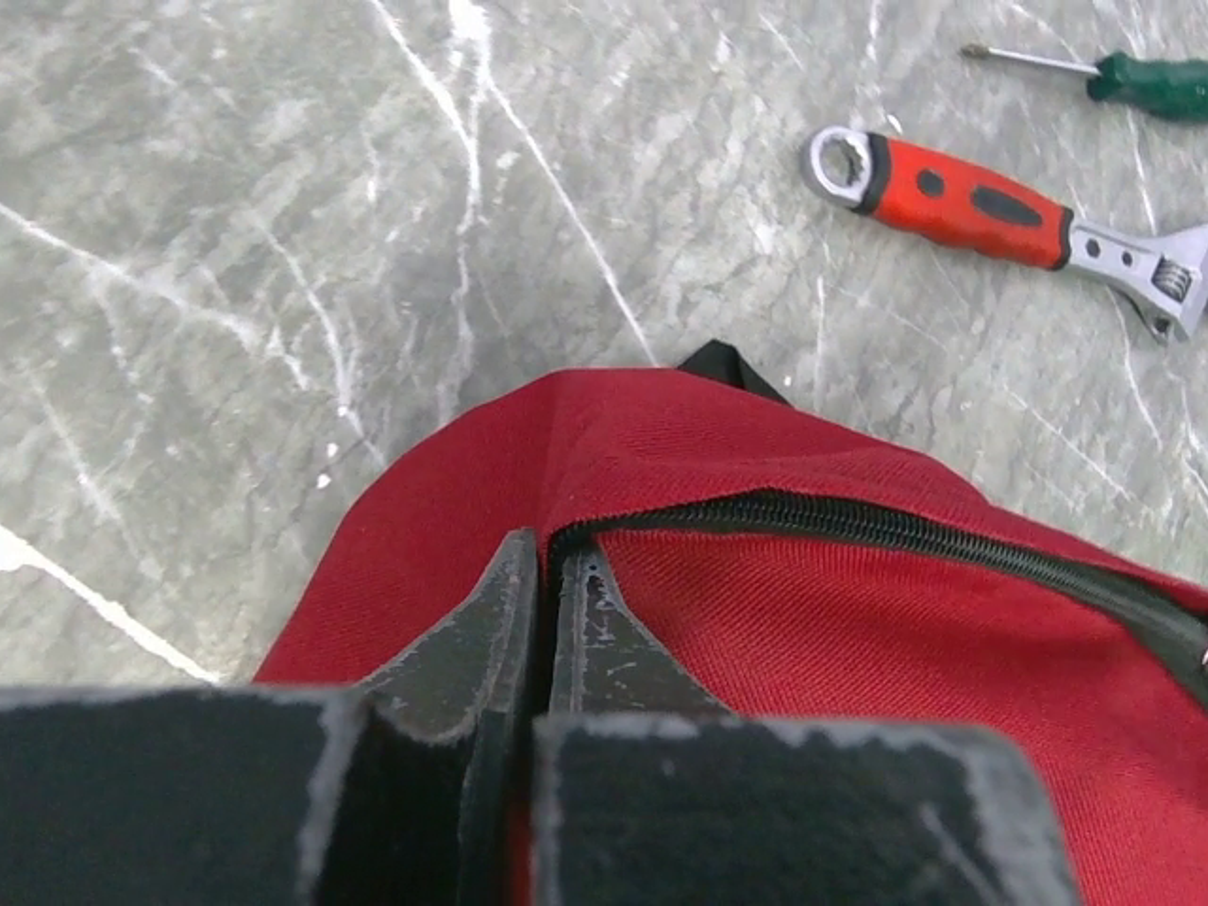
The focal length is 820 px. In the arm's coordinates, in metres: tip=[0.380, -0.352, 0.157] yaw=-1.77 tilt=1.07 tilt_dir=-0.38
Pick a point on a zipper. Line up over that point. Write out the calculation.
Zipper: at (1188, 642)
Where the gripper would land: (454, 565)
Error right in the image ≈ 0.161 m
Error up in the image ≈ -0.019 m
Image right, in the arm's axes = (cos(yaw), sin(yaw)) = (cos(-1.77), sin(-1.77)) = (-0.198, -0.980)
Image up, in the arm's axes = (-sin(yaw), cos(yaw)) = (0.980, -0.198)
Move = error right * image right + error up * image up = 0.161 * (-0.198, -0.980) + (-0.019) * (0.980, -0.198) = (-0.050, -0.154) m
Goal = tip + move = (0.380, -0.352) + (-0.050, -0.154) = (0.330, -0.506) m
Length of the move = sqrt((-0.050)^2 + (-0.154)^2) = 0.162 m
Lined up to begin with (within 0.02 m)? 0.162 >= 0.02, so no
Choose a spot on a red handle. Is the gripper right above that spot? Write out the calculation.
Red handle: at (954, 202)
Where the gripper would land: (454, 565)
Error right in the image ≈ 0.199 m
Error up in the image ≈ 0.153 m
Image right, in the arm's axes = (cos(yaw), sin(yaw)) = (cos(-1.77), sin(-1.77)) = (-0.198, -0.980)
Image up, in the arm's axes = (-sin(yaw), cos(yaw)) = (0.980, -0.198)
Move = error right * image right + error up * image up = 0.199 * (-0.198, -0.980) + 0.153 * (0.980, -0.198) = (0.111, -0.225) m
Goal = tip + move = (0.380, -0.352) + (0.111, -0.225) = (0.491, -0.577) m
Length of the move = sqrt(0.111^2 + (-0.225)^2) = 0.251 m
Lined up (within 0.02 m)? 0.251 >= 0.02, so no
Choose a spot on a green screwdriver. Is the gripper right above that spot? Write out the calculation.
Green screwdriver: at (1182, 89)
Where the gripper would land: (454, 565)
Error right in the image ≈ 0.331 m
Error up in the image ≈ 0.229 m
Image right, in the arm's axes = (cos(yaw), sin(yaw)) = (cos(-1.77), sin(-1.77)) = (-0.198, -0.980)
Image up, in the arm's axes = (-sin(yaw), cos(yaw)) = (0.980, -0.198)
Move = error right * image right + error up * image up = 0.331 * (-0.198, -0.980) + 0.229 * (0.980, -0.198) = (0.159, -0.370) m
Goal = tip + move = (0.380, -0.352) + (0.159, -0.370) = (0.539, -0.722) m
Length of the move = sqrt(0.159^2 + (-0.370)^2) = 0.403 m
Lined up (within 0.02 m)? 0.403 >= 0.02, so no
